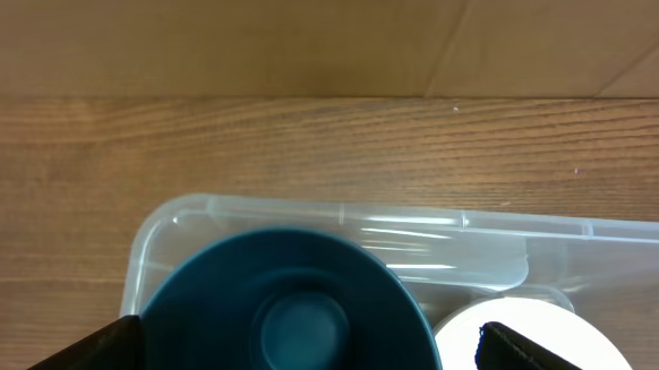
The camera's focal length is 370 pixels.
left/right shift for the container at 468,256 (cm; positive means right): +7
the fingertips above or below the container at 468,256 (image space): below
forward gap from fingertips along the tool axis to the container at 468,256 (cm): 7
